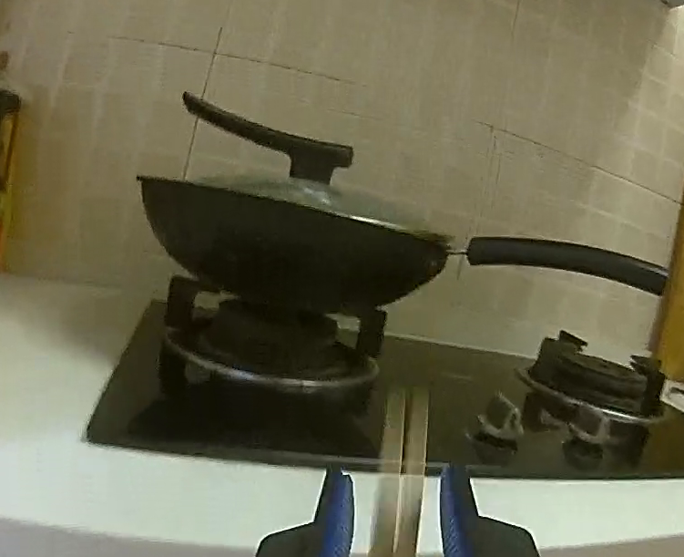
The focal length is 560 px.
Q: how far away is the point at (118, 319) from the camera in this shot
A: Somewhere near 60.2 centimeters.
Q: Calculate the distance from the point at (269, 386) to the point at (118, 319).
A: Approximately 24.1 centimeters.
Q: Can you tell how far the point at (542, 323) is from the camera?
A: Roughly 94.7 centimeters.
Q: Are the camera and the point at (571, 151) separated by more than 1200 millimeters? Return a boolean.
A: false
